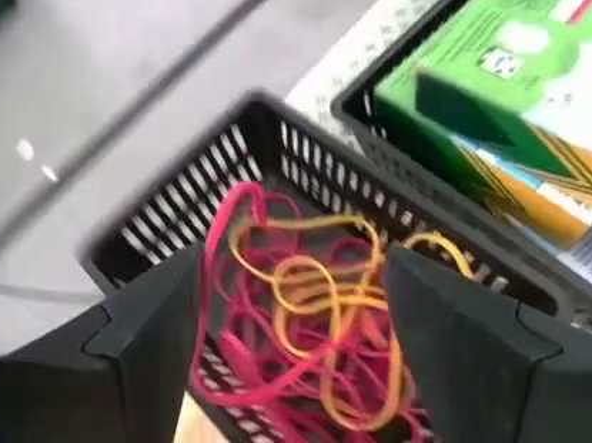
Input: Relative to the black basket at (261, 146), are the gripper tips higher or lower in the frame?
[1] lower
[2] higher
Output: [1] lower
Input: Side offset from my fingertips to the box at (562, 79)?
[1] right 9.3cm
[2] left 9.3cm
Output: [1] right 9.3cm
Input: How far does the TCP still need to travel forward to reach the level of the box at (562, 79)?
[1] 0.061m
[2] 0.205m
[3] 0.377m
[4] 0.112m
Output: [1] 0.061m
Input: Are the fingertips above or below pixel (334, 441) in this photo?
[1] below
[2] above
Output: [2] above
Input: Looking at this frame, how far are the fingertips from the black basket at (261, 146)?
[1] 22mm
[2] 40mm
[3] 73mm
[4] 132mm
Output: [4] 132mm
